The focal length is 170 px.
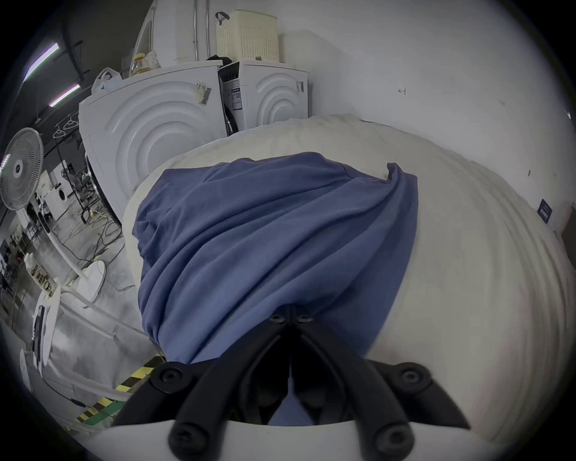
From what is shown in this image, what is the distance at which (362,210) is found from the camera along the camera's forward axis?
149mm

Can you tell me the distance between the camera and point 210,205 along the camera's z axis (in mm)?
166

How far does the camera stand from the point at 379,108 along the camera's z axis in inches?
30.81

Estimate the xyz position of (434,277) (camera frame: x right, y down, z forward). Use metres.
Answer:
(0.131, 0.042, 0.113)

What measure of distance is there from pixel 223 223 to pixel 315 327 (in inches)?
4.64

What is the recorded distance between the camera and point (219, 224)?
0.150 meters

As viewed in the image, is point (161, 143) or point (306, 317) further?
point (161, 143)

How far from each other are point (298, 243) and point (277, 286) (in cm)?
3.5

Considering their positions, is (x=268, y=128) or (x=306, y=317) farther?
(x=268, y=128)

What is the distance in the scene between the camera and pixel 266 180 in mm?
177

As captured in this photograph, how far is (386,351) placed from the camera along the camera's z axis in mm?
87

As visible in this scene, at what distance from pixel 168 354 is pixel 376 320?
172 millimetres

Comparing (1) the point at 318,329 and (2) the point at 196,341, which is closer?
(1) the point at 318,329

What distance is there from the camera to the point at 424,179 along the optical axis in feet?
0.786

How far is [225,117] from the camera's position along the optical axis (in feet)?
1.979

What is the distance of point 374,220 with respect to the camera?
0.486 feet

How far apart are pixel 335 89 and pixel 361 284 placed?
1285 mm

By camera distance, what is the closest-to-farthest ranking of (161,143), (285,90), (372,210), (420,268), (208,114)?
(420,268), (372,210), (161,143), (208,114), (285,90)

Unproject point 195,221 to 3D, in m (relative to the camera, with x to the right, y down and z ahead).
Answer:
(-0.094, -0.010, 0.157)

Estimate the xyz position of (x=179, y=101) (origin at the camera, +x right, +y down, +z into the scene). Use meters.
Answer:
(-0.388, -0.465, 0.412)

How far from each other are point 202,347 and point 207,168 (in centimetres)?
26.8

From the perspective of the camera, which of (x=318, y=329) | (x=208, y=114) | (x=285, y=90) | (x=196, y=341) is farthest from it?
(x=285, y=90)

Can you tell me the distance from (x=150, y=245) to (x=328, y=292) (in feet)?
0.655
